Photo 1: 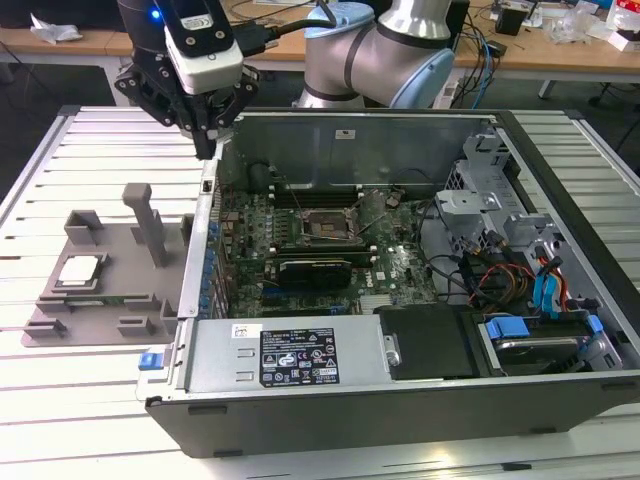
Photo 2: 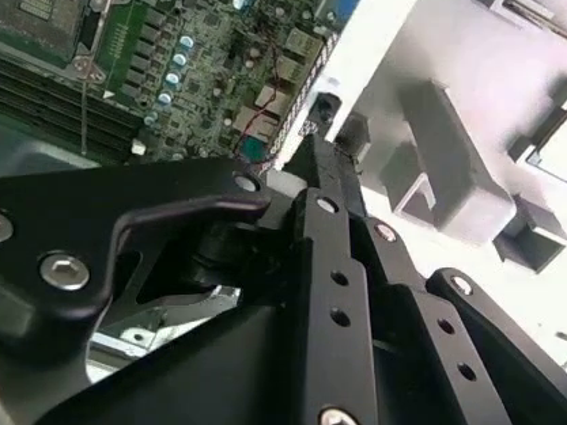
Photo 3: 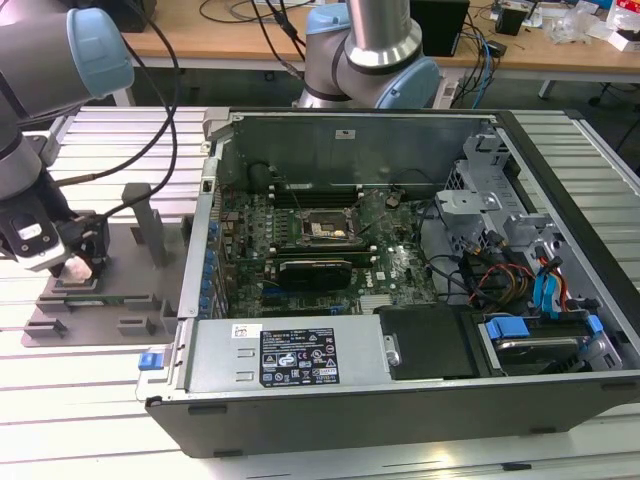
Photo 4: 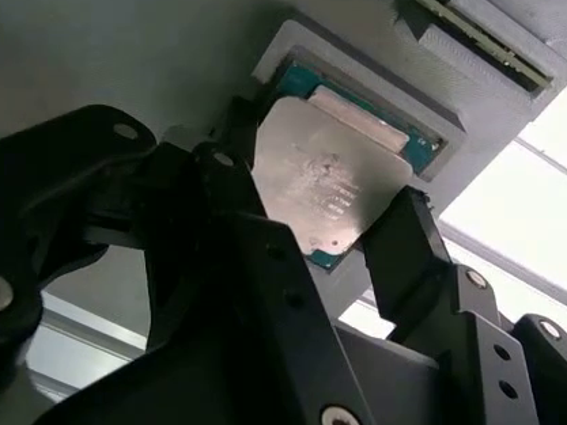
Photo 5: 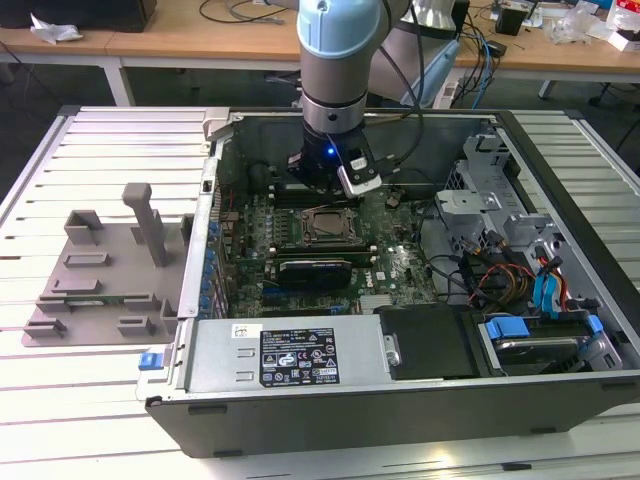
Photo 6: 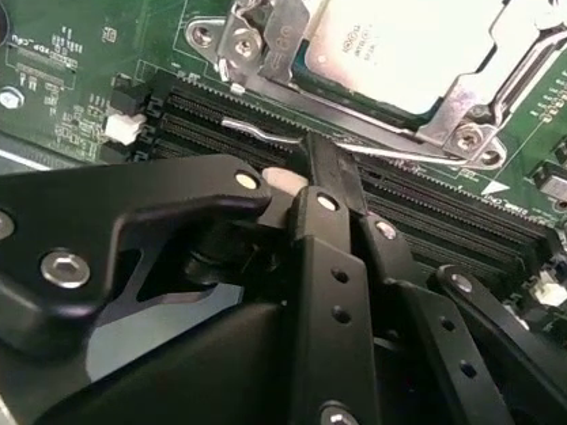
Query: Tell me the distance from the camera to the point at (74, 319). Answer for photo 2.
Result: 67 millimetres
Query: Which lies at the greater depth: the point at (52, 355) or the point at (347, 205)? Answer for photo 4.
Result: The point at (52, 355)
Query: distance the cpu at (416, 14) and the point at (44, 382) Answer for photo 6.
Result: 116 millimetres
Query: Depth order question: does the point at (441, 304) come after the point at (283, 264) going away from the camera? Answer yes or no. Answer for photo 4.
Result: Yes
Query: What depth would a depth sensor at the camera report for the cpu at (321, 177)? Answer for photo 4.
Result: 144 millimetres
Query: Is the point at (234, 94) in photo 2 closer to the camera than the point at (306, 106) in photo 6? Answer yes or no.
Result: No
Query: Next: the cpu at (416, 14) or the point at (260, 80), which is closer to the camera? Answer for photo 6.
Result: The cpu at (416, 14)
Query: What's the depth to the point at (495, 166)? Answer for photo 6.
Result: 167 millimetres
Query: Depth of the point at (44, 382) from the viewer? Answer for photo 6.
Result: 66 millimetres
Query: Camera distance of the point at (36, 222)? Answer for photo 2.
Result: 77 millimetres
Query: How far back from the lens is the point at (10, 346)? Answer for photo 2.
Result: 68 millimetres
